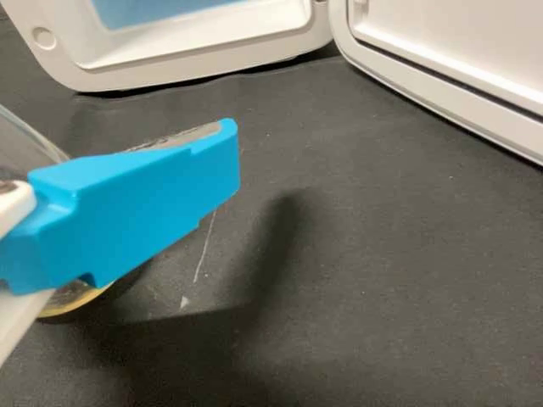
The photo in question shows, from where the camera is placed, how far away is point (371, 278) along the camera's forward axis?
0.566 ft

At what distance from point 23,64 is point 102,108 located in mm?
205

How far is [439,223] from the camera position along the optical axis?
0.186m

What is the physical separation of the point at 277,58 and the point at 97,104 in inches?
6.78

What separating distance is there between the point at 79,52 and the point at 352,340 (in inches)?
12.98

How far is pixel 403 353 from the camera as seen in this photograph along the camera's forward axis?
0.148 m

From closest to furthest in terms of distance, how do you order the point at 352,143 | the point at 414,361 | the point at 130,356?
1. the point at 414,361
2. the point at 130,356
3. the point at 352,143

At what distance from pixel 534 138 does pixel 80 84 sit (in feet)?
1.145

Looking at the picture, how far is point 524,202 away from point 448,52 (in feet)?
0.305

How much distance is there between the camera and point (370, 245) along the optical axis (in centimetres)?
18.5

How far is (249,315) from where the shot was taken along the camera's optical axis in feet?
0.562

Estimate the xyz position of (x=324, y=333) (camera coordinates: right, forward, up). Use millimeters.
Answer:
(24, 159, -56)

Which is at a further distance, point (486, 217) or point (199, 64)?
point (199, 64)

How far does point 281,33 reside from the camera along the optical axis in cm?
31.3

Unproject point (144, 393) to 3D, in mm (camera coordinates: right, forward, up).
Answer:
(-52, 156, -79)

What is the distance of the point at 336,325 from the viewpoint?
16.1cm

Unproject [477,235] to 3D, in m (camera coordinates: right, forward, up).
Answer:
(0.100, 0.178, -0.015)

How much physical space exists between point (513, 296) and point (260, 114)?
0.659 feet

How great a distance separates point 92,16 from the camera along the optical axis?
0.359 meters

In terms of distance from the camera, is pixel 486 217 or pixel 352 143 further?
pixel 352 143

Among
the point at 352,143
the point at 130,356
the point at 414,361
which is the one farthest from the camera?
the point at 352,143

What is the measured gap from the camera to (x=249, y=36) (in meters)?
0.316

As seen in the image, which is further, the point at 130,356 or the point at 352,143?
the point at 352,143
